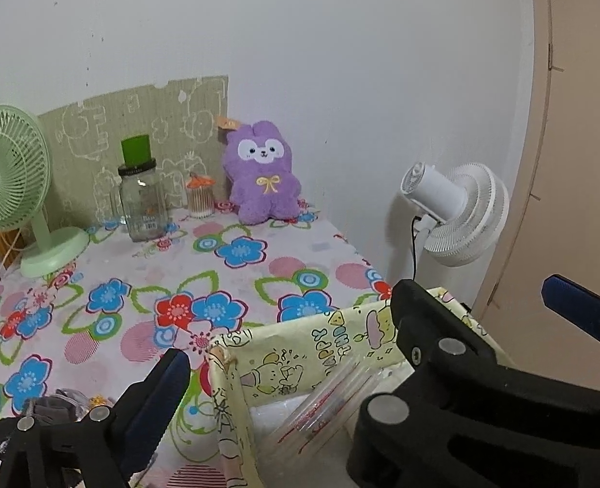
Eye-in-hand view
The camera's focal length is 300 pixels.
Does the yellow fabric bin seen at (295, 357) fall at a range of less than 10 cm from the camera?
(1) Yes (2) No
(2)
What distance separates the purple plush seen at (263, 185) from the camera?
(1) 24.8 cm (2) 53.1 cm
(2)
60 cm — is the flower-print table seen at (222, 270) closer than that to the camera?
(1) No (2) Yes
(2)
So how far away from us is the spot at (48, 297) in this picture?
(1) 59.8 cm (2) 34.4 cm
(2)
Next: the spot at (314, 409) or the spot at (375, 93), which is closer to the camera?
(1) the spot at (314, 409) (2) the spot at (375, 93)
(1)
